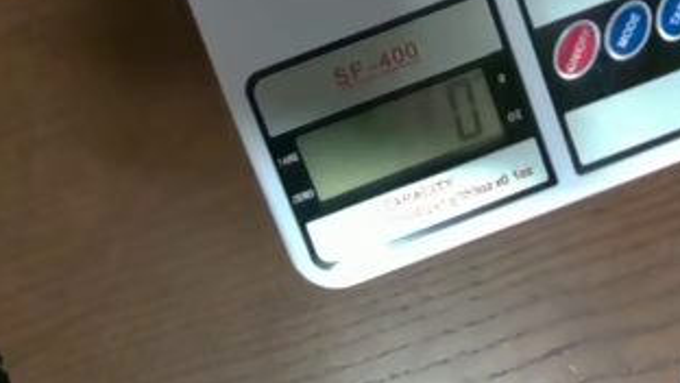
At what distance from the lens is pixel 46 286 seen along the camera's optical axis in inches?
8.12

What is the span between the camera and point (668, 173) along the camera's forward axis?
0.654 ft

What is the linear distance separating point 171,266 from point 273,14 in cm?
7.8

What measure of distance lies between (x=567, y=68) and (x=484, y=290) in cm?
6.6

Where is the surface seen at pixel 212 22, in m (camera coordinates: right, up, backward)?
(-0.032, 0.043, -0.178)

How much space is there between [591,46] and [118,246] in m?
0.14

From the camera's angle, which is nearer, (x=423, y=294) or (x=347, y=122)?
(x=347, y=122)

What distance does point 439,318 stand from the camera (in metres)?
0.20

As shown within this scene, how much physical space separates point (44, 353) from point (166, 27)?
100 mm

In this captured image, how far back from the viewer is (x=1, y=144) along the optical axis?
204 mm

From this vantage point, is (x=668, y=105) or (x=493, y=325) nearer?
(x=668, y=105)

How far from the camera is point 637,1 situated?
177mm

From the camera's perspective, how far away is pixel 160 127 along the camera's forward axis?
0.663ft

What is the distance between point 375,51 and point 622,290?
3.86 inches

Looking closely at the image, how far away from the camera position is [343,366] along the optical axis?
206 mm

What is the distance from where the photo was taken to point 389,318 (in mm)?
204

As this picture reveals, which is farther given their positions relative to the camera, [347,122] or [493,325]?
[493,325]

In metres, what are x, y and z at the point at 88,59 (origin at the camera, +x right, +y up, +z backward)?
(-0.072, 0.038, -0.201)

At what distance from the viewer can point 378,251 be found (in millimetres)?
188

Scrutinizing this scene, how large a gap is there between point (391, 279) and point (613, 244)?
6.4cm

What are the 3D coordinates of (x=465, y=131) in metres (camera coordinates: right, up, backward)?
(0.033, 0.016, -0.183)
